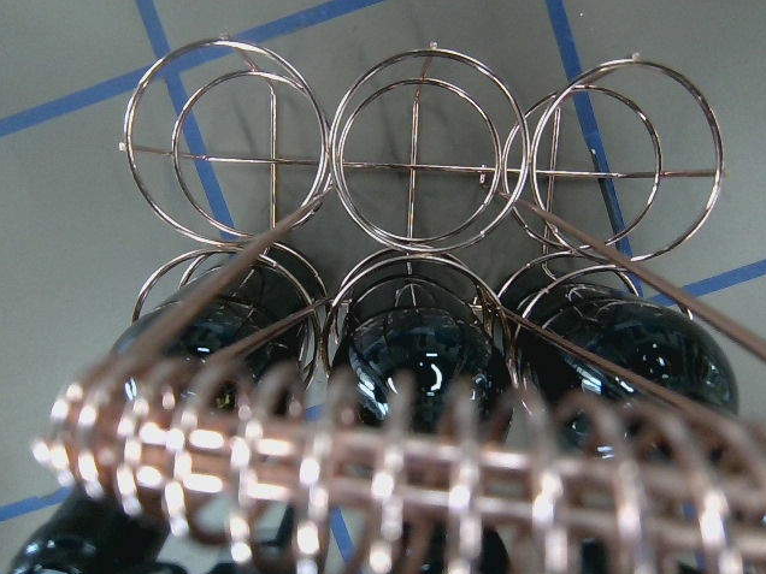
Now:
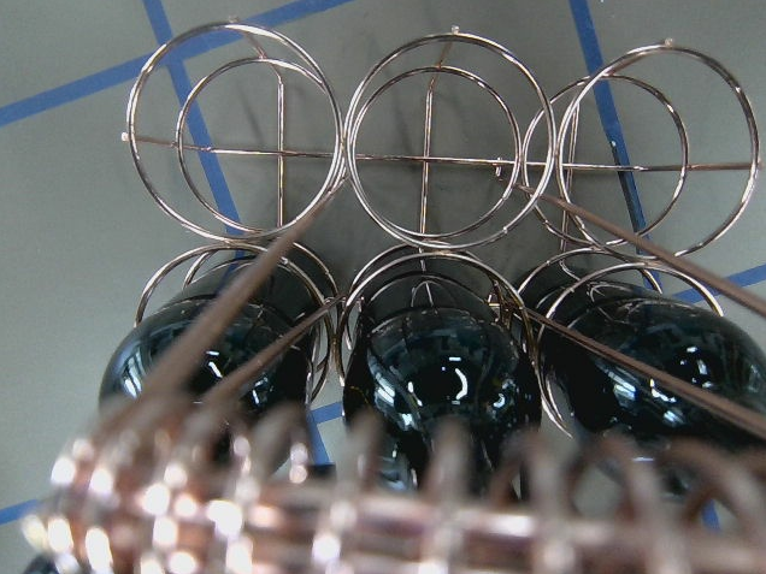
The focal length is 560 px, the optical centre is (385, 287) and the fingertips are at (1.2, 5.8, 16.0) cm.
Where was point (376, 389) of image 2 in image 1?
[356, 383]
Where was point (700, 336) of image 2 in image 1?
[663, 334]
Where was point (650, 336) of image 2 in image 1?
[616, 333]
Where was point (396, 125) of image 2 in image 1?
[385, 134]
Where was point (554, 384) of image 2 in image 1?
[530, 381]
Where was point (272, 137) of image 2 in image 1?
[265, 146]
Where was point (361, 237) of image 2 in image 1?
[351, 242]
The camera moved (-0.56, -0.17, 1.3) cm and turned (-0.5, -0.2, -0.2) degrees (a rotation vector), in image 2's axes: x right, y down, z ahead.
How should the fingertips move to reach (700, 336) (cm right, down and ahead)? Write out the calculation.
Match in image 1: (663, 334)
Lens distortion: small
Without the rotation = (663, 334) rotated by (0.5, 0.2, 0.2) degrees = (665, 330)
Shift in x = 665 - 700 = -35 px
Pixels from centre = 665 - 385 = 280 px
Depth = (focal length * move right - pixels from centre * move ahead) / shift = (560 * (-0.56) - 280 * 1.3) / (-35) = (-313.6 - 364) / (-35) = -677.6 / (-35) = 19.4 cm
Right of the camera = (x - centre x) * depth / focal length = (700 - 385) * 19.4 / 560 = 10.9 cm
Down from the camera = (y - centre y) * depth / focal length = (336 - 287) * 19.4 / 560 = 1.7 cm
From the fingertips = (right, down, depth) - fingertips = (10.9, 1.7, 19.4) - (1.2, 5.8, 16.0) = (9.7, -4.1, 3.4) cm
Between the fingers? no
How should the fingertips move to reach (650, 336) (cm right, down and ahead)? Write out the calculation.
Match in image 1: (616, 333)
Lens distortion: small
Without the rotation = (616, 333) rotated by (0.5, 0.2, 0.2) degrees = (618, 329)
Shift in x = 618 - 650 = -32 px
Pixels from centre = 618 - 385 = 233 px
Depth = (focal length * move right - pixels from centre * move ahead) / shift = (560 * (-0.56) - 233 * 1.3) / (-32) = (-313.6 - 302.9) / (-32) = -616.5 / (-32) = 19.3 cm
Right of the camera = (x - centre x) * depth / focal length = (650 - 385) * 19.3 / 560 = 9.1 cm
Down from the camera = (y - centre y) * depth / focal length = (336 - 287) * 19.3 / 560 = 1.7 cm
From the fingertips = (right, down, depth) - fingertips = (9.1, 1.7, 19.3) - (1.2, 5.8, 16.0) = (7.9, -4.1, 3.3) cm
Between the fingers? no
